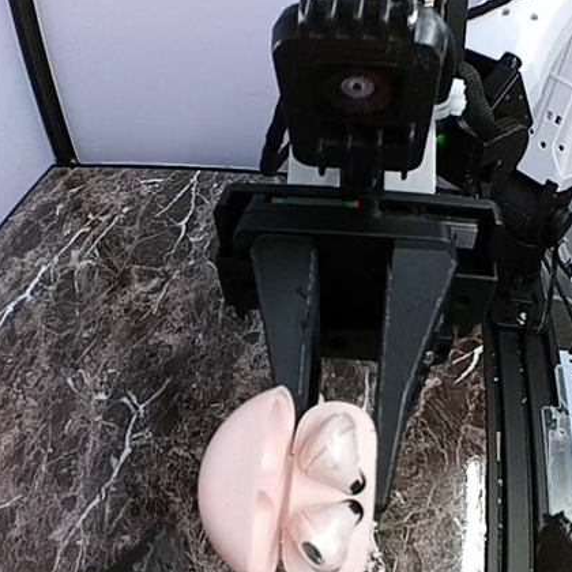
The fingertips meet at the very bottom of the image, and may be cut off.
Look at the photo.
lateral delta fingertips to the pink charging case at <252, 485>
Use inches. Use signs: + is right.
-0.9
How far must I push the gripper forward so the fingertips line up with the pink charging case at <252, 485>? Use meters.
0.005
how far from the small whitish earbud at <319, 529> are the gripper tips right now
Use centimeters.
1.1
